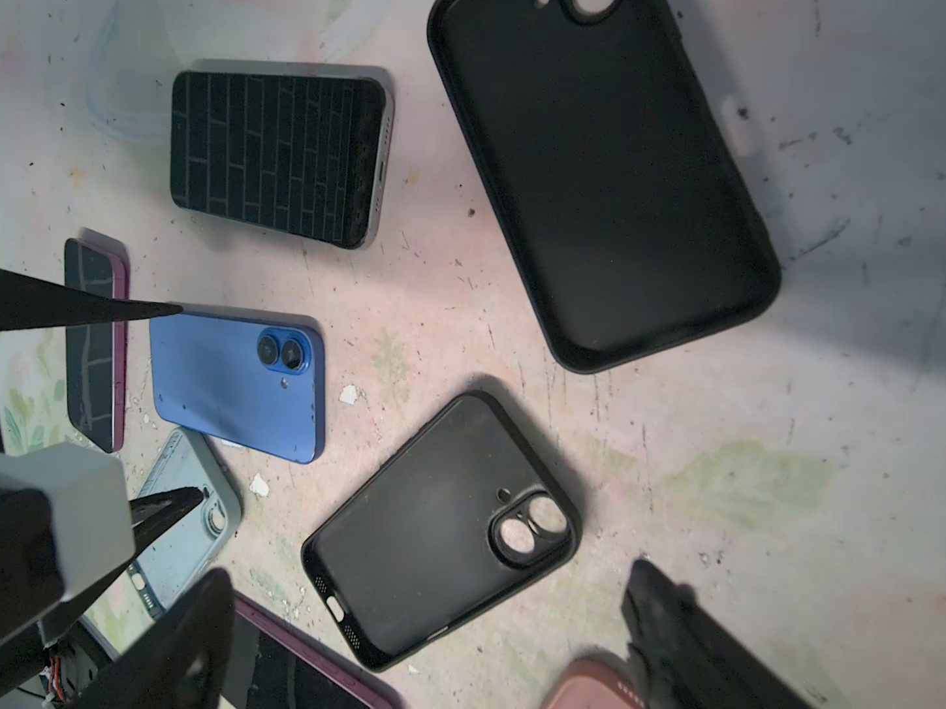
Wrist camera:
If the gripper swept sideways toward the blue-edged phone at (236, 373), which of its sides, left or right, would the gripper reach last, as seen from the camera?
A. right
B. left
B.
If the wrist turned the camera toward the blue-edged phone, would it be turning right or left?
A. left
B. right
A.
